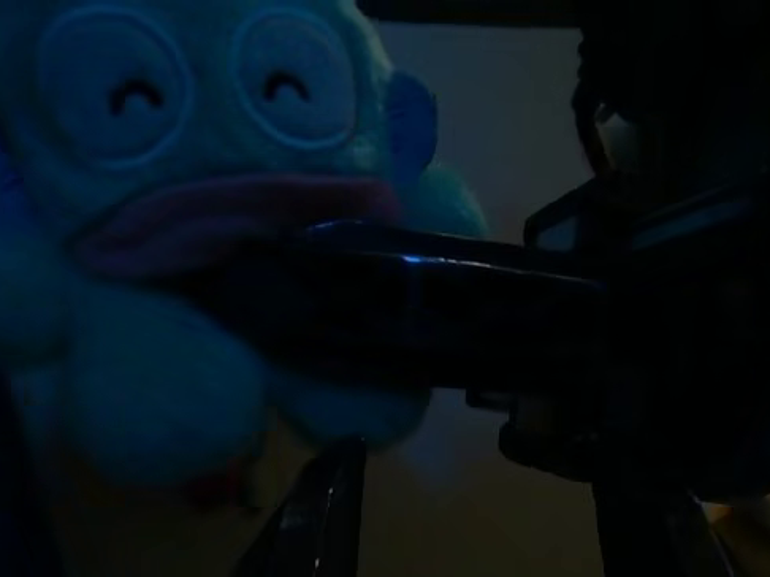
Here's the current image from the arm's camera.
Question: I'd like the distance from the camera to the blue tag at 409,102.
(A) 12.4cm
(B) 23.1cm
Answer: A

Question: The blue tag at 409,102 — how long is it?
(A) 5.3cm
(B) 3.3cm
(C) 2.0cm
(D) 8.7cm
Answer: C

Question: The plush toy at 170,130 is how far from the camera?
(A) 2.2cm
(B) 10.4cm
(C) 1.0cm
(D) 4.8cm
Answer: B

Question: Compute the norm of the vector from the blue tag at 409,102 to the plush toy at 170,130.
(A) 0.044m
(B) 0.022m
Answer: A

